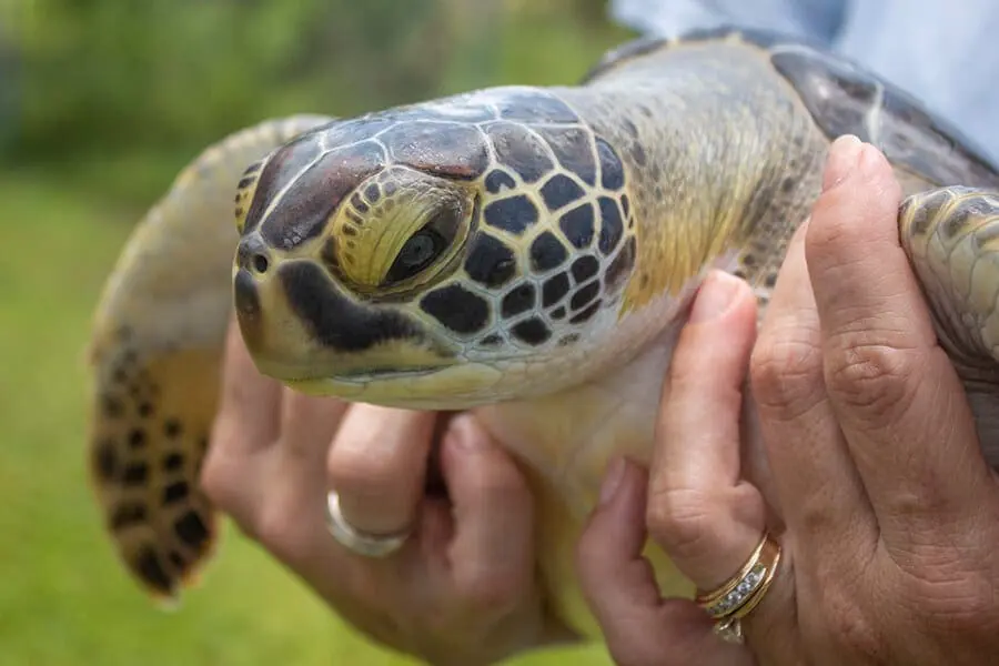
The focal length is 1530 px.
For this image, determine the depth of the silver ring seen at <360, 536>.
Answer:
about 32.6 cm
Give me the range from the camera to the gold ring seen at <742, 589>.
Answer:
about 26.2 cm
Which is at a greater distance from the camera, the spot at pixel <150, 423> or the spot at pixel <911, 440>?
Answer:
the spot at pixel <150, 423>
